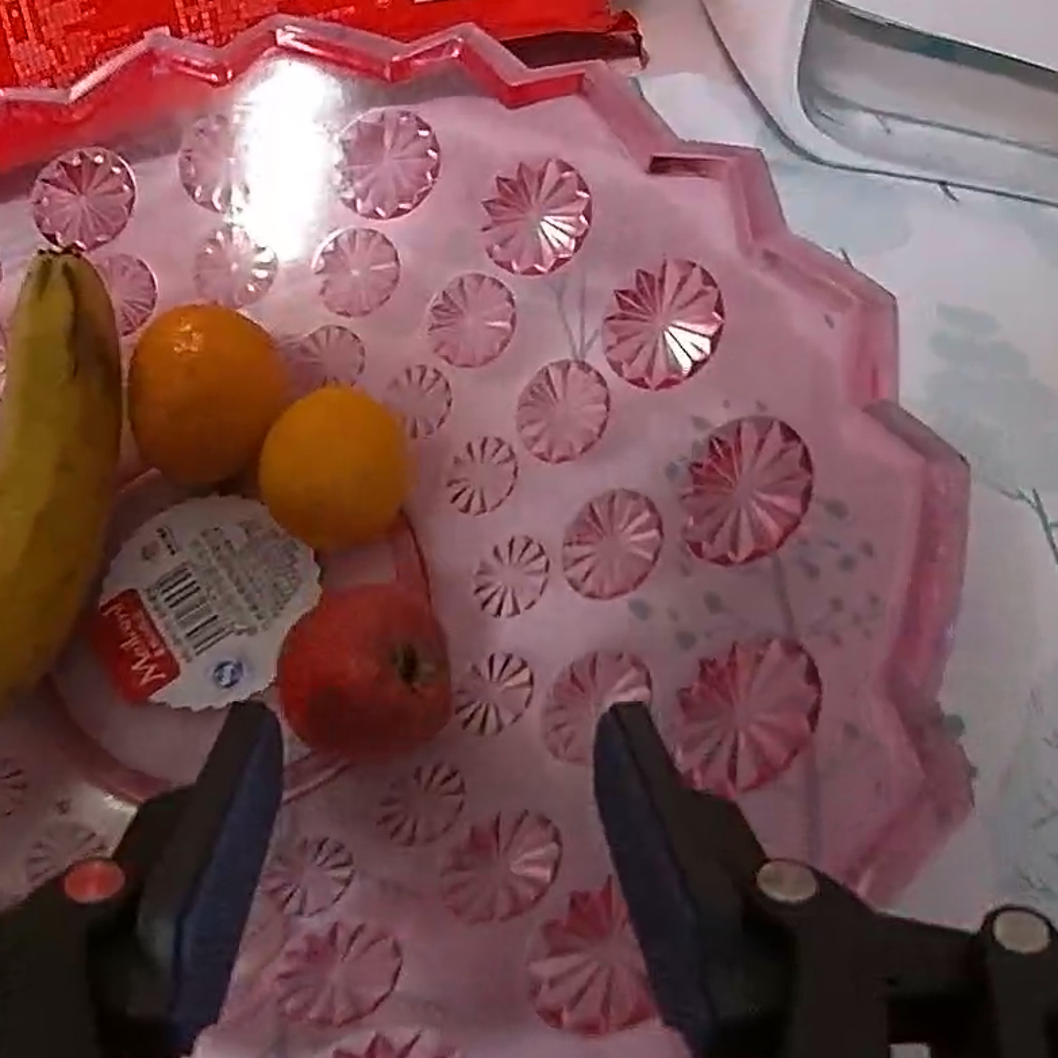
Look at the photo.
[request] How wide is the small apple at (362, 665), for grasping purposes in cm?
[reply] Approximately 3.2 cm.
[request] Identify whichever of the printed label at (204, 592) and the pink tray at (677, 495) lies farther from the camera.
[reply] The printed label.
